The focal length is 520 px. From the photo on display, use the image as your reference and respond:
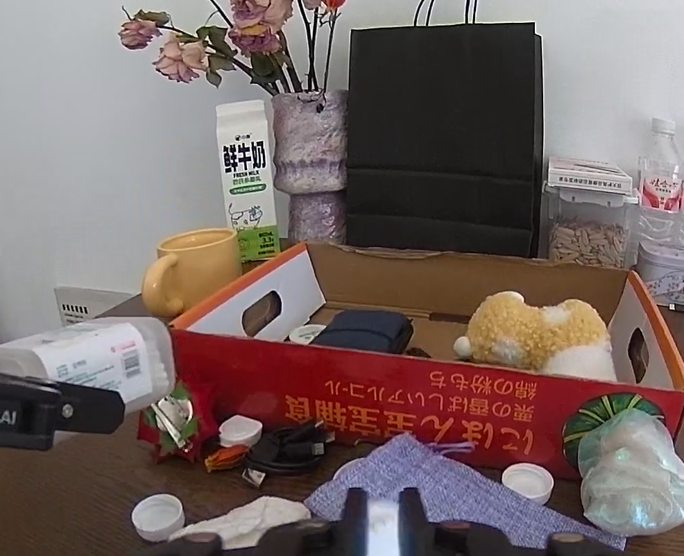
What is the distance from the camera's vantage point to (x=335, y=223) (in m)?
0.76

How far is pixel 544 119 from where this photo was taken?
0.66 m

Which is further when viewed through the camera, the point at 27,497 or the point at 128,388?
the point at 27,497

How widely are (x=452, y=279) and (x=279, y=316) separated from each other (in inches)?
6.57

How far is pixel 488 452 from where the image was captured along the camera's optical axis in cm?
27.7

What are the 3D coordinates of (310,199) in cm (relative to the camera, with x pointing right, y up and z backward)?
(-4.6, 11.4, -74.4)

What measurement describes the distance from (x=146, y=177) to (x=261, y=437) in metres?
0.86

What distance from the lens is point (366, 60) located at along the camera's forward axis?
0.65m

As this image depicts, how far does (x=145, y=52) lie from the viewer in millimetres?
941

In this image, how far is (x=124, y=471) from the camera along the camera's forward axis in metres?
0.30

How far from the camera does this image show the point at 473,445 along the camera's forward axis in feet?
0.91

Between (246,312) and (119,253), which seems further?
(119,253)

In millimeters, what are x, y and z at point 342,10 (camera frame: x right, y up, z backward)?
(-7, 429, -741)

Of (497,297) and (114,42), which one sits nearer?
(497,297)

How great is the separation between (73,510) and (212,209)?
75.9cm

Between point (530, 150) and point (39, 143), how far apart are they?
119.8 cm

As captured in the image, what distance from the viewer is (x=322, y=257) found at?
0.53 m

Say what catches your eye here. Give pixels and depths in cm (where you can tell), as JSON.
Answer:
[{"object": "purple cloth pouch", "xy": [450, 494], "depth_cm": 24.1}, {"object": "black cable", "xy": [283, 449]}, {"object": "white cloth", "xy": [249, 515], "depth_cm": 24.1}, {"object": "red cardboard box", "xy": [450, 411], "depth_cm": 27.7}, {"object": "dark pouch", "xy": [368, 329], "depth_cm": 39.3}, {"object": "red-green ornament", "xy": [172, 425], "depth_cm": 30.4}]
